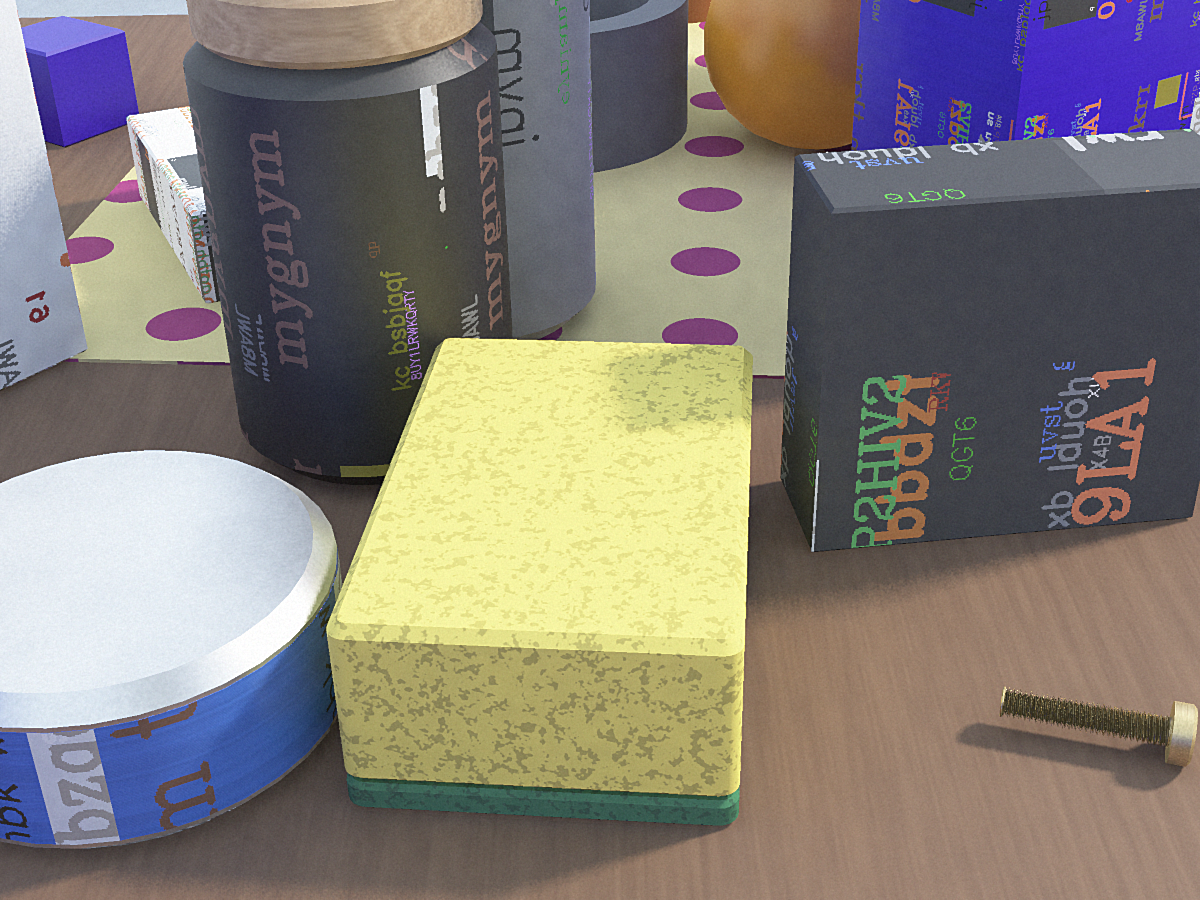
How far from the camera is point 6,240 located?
410 mm

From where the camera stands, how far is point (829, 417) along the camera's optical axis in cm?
33.6

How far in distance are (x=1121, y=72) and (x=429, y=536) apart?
22.7cm

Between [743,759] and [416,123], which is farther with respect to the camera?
[416,123]

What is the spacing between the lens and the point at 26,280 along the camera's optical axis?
419mm

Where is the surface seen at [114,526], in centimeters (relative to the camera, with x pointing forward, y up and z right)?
(30.5, -1.5, -9.2)

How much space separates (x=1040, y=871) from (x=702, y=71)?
430 mm

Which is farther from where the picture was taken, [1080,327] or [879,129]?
[879,129]

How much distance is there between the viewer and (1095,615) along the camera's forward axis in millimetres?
333

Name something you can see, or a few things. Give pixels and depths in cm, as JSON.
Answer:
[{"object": "bolt", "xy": [1113, 721], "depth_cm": 29.4}, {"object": "sponge", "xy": [555, 587], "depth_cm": 27.6}]

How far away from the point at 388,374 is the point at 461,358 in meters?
0.020

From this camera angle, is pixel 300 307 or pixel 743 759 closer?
pixel 743 759

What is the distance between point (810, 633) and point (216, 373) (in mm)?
187

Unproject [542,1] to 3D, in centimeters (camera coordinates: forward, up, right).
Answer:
(39.1, 10.9, -1.4)

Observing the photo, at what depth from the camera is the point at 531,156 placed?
40.8cm

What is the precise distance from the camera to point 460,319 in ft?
1.189

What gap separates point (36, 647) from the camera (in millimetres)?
274

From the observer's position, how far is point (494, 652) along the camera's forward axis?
267mm
